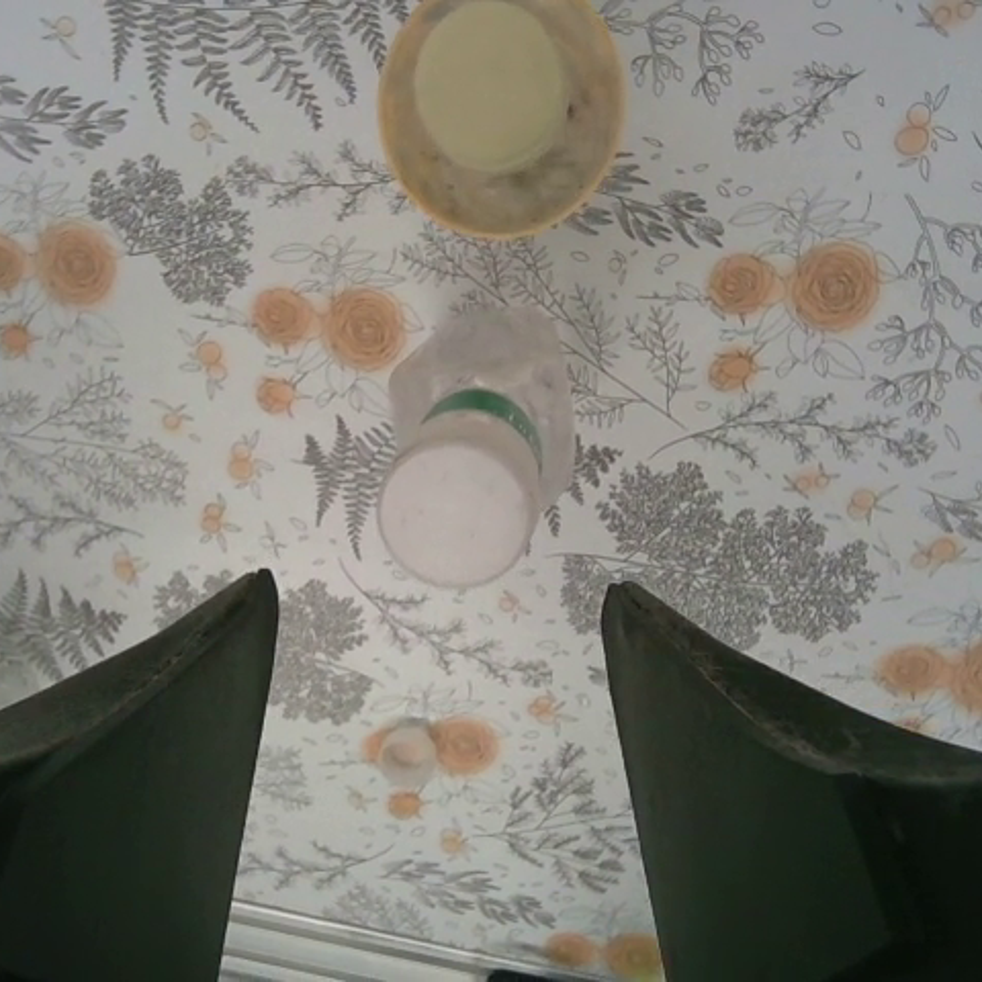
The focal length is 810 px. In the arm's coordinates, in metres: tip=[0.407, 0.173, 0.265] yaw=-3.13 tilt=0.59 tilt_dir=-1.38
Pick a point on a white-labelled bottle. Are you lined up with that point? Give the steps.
White-labelled bottle: pixel (469, 471)
Spot straight below the gripper: (464, 509)
Gap right in the image ≈ 0.001 m
Gap up in the image ≈ 0.010 m
Image right, in the arm's axes = (cos(yaw), sin(yaw)) = (cos(-3.13), sin(-3.13)) = (-1.000, -0.012)
Image up, in the arm's axes = (-sin(yaw), cos(yaw)) = (0.012, -1.000)
Move = gap right × image right + gap up × image up = 0.001 × (-1.000, -0.012) + 0.010 × (0.012, -1.000) = (-0.001, -0.010) m
Goal = tip + move = (0.407, 0.173) + (-0.001, -0.010) = (0.406, 0.163) m
Length of the move = √((-0.001)² + (-0.010)²) = 0.010 m
Lined up (within 0.02 m)? 0.010 < 0.02, so yes
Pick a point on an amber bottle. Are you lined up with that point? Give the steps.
Amber bottle: pixel (500, 105)
Spot straight below the gripper: (464, 509)
Gap right in the image ≈ 0.007 m
Gap up in the image ≈ 0.090 m
Image right, in the arm's axes = (cos(yaw), sin(yaw)) = (cos(-3.13), sin(-3.13)) = (-1.000, -0.012)
Image up, in the arm's axes = (-sin(yaw), cos(yaw)) = (0.012, -1.000)
Move = gap right × image right + gap up × image up = 0.007 × (-1.000, -0.012) + 0.090 × (0.012, -1.000) = (-0.006, -0.090) m
Goal = tip + move = (0.407, 0.173) + (-0.006, -0.090) = (0.401, 0.083) m
Length of the move = √((-0.006)² + (-0.090)²) = 0.090 m
Lined up (within 0.02 m)? 0.090 ≥ 0.02, so no
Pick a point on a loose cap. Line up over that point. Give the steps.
Loose cap: pixel (408, 751)
Spot straight below the gripper: (464, 509)
Gap right in the image ≈ -0.051 m
Gap up in the image ≈ -0.213 m
Image right, in the arm's axes = (cos(yaw), sin(yaw)) = (cos(-3.13), sin(-3.13)) = (-1.000, -0.012)
Image up, in the arm's axes = (-sin(yaw), cos(yaw)) = (0.012, -1.000)
Move = gap right × image right + gap up × image up = -0.051 × (-1.000, -0.012) + (-0.213) × (0.012, -1.000) = (0.048, 0.214) m
Goal = tip + move = (0.407, 0.173) + (0.048, 0.214) = (0.455, 0.387) m
Length of the move = √(0.048² + 0.214²) = 0.219 m
Lined up before the move (within 0.02 m)? 0.219 ≥ 0.02, so no
